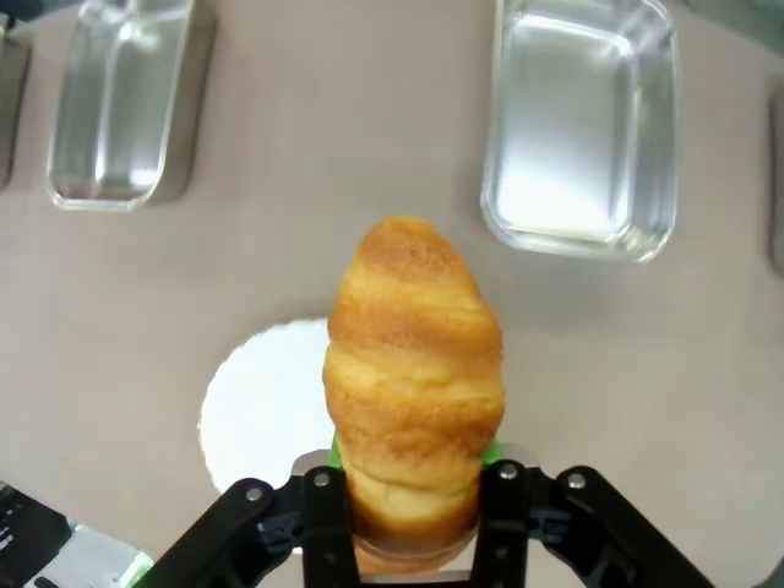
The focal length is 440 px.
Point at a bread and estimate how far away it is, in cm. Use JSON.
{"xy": [415, 369], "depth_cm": 10.3}
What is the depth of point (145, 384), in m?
0.36
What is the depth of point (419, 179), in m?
0.30
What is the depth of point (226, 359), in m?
0.34
